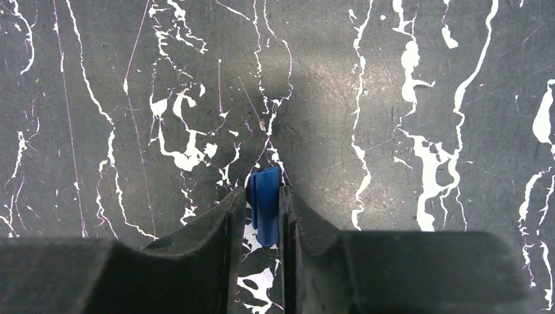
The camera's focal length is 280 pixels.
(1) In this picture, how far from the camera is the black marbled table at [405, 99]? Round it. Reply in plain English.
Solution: From the lens, the black marbled table at [405, 99] is about 14 centimetres away.
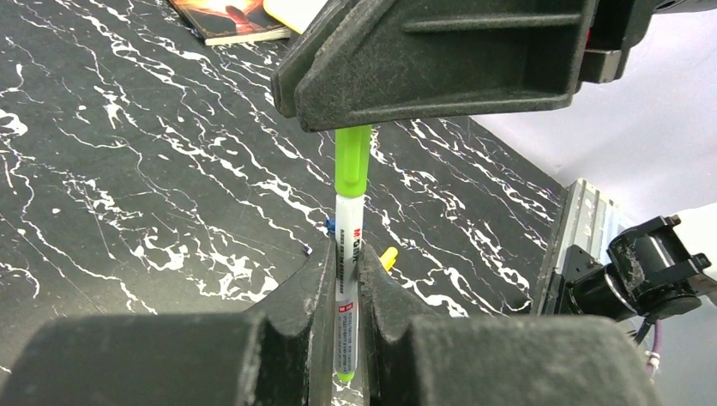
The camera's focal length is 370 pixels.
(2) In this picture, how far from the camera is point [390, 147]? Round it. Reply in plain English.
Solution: From the lens, point [390, 147] is about 52 centimetres away.
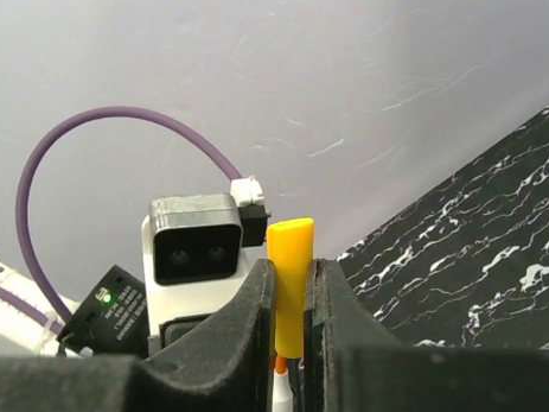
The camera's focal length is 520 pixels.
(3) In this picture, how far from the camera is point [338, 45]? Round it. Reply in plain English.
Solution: From the lens, point [338, 45] is about 70 centimetres away.
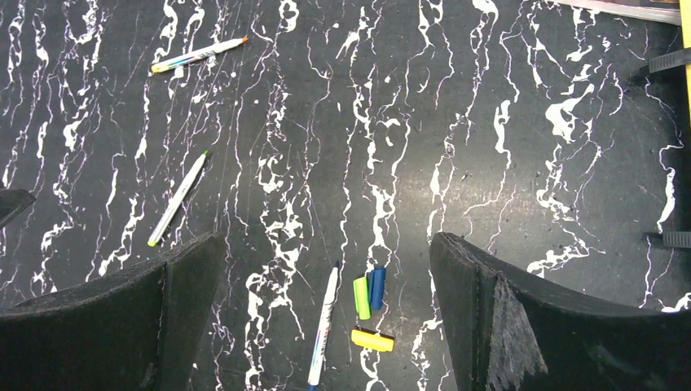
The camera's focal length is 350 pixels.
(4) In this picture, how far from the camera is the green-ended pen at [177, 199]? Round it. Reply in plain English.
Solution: From the lens, the green-ended pen at [177, 199] is about 42 centimetres away.
